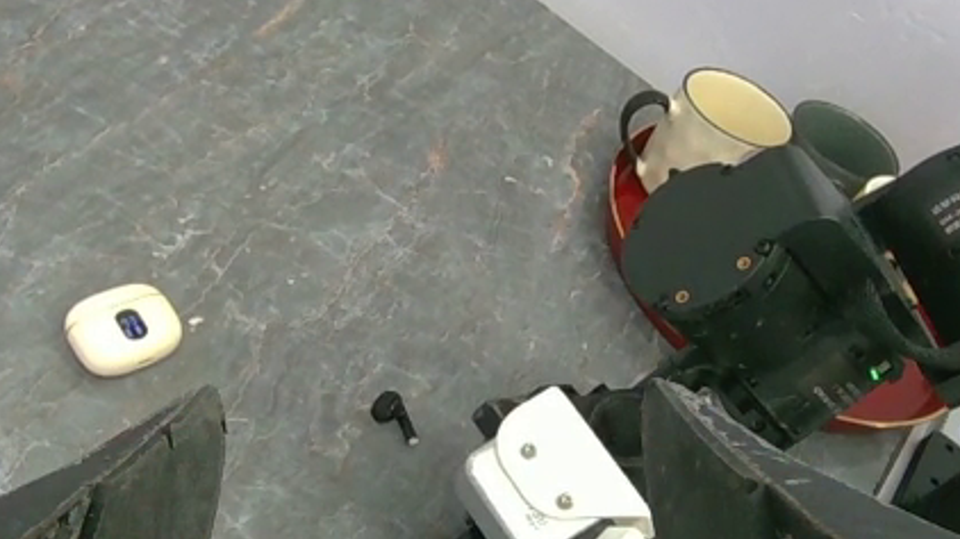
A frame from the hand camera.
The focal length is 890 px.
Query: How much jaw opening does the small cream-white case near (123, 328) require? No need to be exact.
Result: 51 mm.
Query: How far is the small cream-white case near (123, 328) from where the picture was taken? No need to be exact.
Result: 442 mm.
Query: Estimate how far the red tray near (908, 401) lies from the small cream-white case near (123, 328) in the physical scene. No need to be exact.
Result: 525 mm.
